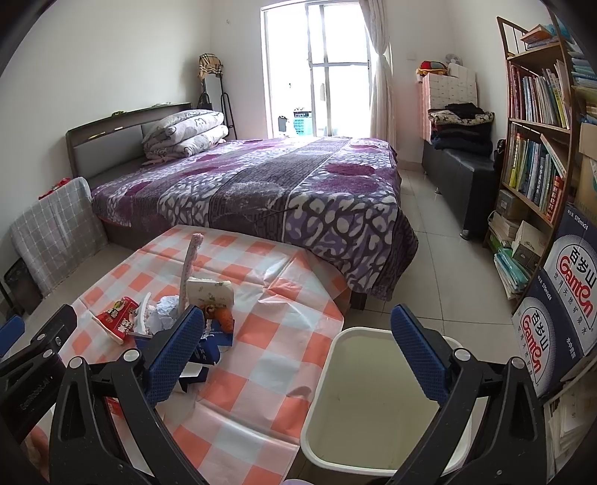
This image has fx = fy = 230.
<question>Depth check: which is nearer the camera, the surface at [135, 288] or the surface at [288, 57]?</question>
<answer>the surface at [135, 288]</answer>
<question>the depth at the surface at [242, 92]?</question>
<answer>approximately 2.35 m</answer>
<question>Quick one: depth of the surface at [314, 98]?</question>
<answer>approximately 2.23 m</answer>
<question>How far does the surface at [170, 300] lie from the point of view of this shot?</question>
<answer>approximately 0.35 m</answer>
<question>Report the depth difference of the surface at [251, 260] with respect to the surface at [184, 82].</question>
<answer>approximately -1.43 m</answer>
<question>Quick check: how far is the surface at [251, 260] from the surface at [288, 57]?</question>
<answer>approximately 2.76 m</answer>
